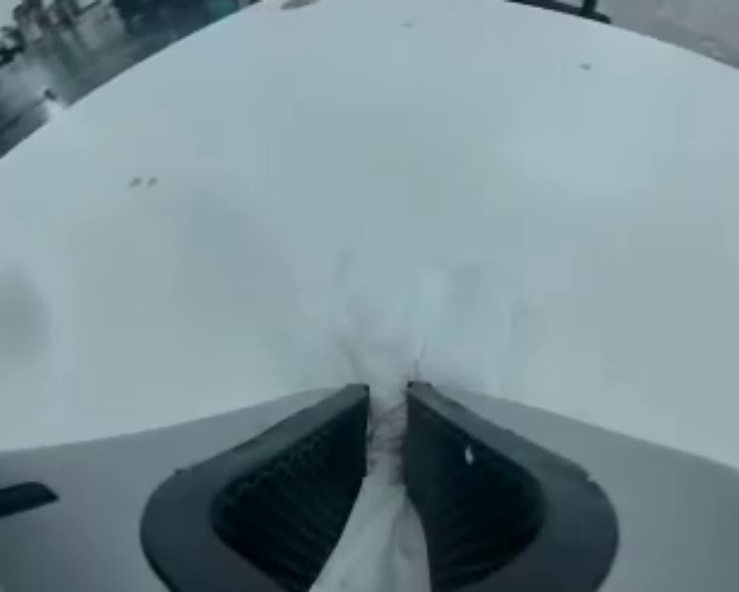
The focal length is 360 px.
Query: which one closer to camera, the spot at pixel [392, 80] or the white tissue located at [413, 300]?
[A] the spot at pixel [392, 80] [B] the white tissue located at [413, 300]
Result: B
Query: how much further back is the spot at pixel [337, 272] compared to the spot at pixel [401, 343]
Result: 2.5 centimetres
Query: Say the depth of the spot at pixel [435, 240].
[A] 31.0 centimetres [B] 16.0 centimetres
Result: B
